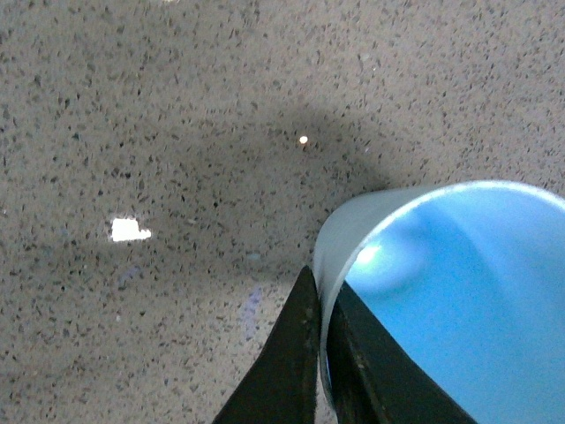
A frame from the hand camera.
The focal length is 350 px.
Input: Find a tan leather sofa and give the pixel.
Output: No tan leather sofa in view, so I can't say.
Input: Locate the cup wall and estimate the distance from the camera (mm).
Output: (424, 292), 155 millimeters
